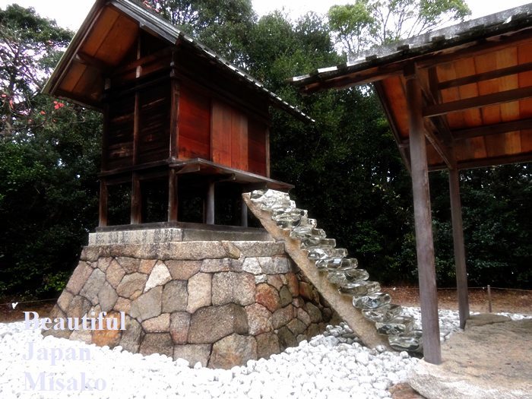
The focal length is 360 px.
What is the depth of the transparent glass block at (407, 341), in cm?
397.5
